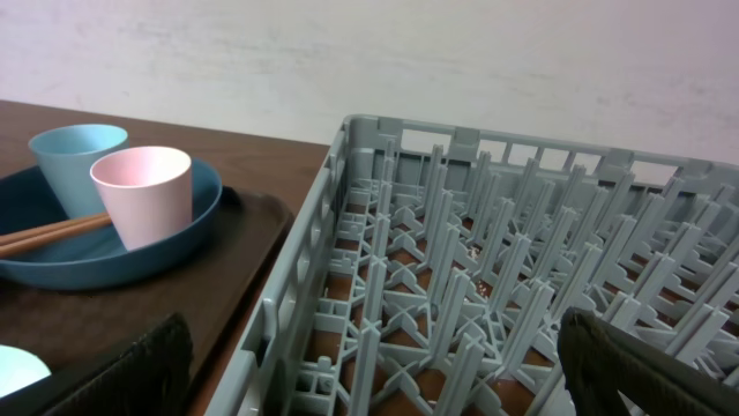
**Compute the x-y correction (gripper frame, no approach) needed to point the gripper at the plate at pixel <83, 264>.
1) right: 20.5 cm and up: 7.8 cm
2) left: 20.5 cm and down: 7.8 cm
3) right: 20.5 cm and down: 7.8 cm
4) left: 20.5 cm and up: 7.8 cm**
2

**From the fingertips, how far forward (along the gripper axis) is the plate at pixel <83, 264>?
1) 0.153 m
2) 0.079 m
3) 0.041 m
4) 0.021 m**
1

